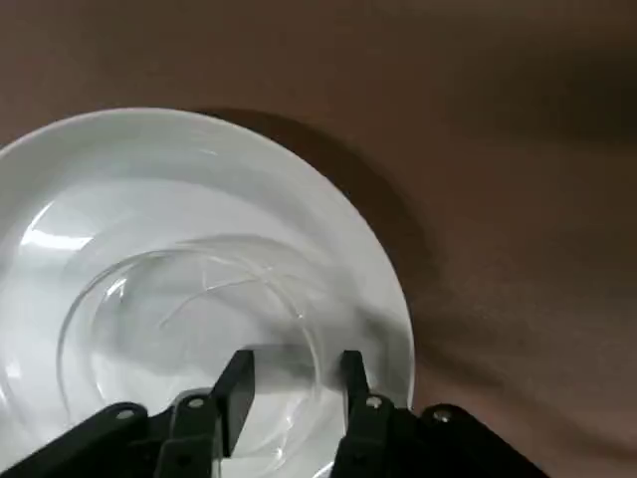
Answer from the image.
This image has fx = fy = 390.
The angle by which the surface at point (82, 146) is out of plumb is 44 degrees.
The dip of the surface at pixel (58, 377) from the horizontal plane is 11 degrees.
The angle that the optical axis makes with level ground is 81 degrees.
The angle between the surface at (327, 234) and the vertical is 66 degrees.
